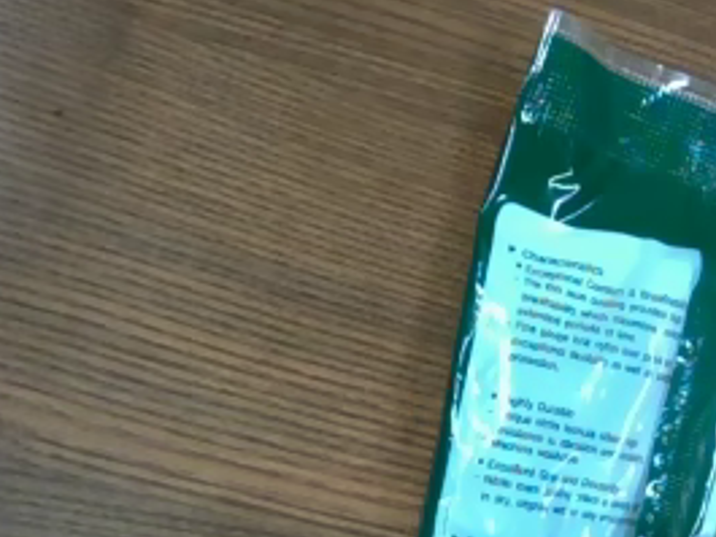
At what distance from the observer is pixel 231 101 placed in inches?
8.09

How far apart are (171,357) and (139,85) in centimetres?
6.0

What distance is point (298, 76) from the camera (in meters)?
0.208

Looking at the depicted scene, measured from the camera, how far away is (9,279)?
0.639 ft

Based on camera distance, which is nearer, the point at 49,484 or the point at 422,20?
the point at 49,484

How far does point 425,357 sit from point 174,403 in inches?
2.28

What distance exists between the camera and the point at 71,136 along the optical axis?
0.655ft

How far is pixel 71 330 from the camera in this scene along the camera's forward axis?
196 millimetres

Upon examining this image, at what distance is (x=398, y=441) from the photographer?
0.670 ft

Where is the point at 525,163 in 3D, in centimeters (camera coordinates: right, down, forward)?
(3.9, -2.4, 20.1)

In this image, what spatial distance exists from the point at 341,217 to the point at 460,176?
3.0 cm

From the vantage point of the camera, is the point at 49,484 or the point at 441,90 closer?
the point at 49,484

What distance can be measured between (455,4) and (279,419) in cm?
10.7

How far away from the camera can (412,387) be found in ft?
0.675

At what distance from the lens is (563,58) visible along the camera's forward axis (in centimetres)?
20.6

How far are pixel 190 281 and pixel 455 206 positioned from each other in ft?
0.209

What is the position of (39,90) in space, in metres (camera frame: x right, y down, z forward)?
(-0.067, -0.037, 0.199)

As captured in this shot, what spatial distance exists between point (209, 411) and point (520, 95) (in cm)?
10.1

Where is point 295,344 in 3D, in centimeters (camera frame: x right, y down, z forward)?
(-1.4, 1.8, 20.3)

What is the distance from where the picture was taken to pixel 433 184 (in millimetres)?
211
